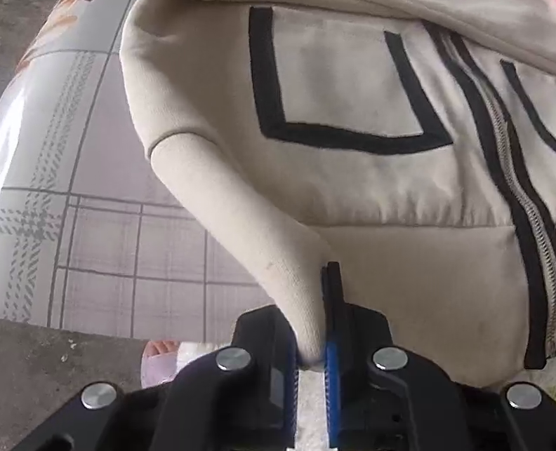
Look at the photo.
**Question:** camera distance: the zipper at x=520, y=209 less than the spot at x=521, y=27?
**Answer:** yes

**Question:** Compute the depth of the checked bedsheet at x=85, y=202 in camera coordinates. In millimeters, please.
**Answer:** 183 mm

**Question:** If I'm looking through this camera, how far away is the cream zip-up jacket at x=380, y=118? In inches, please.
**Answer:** 9.8 in

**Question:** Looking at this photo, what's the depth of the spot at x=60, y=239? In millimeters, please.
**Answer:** 172 mm

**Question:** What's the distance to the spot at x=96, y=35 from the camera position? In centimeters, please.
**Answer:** 23.3 cm

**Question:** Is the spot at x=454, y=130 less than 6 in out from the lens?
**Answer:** no

